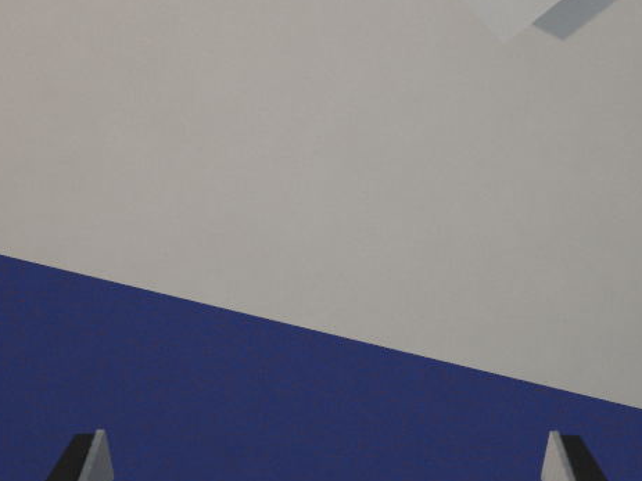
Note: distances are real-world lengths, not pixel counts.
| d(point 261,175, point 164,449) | 1.741 m |
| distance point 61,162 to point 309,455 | 1.540 m |
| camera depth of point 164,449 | 2.028 m |
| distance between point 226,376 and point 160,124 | 1.413 m |
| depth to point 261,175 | 0.436 m |
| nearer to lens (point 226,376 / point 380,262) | point 380,262 |
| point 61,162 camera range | 0.468 m |
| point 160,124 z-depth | 0.433 m |
